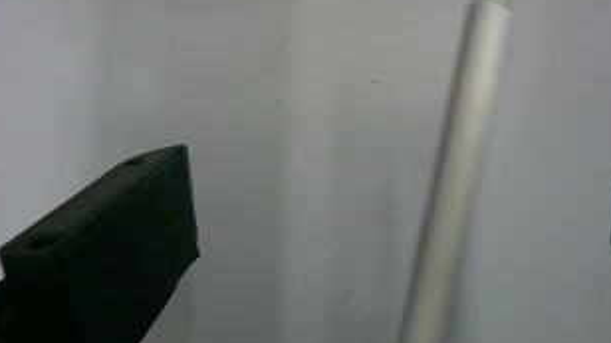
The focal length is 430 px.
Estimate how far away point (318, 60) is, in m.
0.163
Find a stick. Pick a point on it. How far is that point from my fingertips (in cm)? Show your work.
Where the fingertips would meet: at (399, 175), depth ≈ 11.4 cm
Stick: at (459, 185), depth ≈ 15.5 cm
Forward = object depth - fingertip depth = 15.5 - 11.4 = 4.1 cm
Right of the fingertips ≈ 2.5 cm
Down from the fingertips ≈ 0.6 cm
Straight-line distance = sqrt(forward^2 + right^2 + down^2) = sqrt(4.1^2 + 2.5^2 + 0.6^2) = 4.8 cm
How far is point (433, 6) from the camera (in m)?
0.163
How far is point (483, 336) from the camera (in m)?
0.162
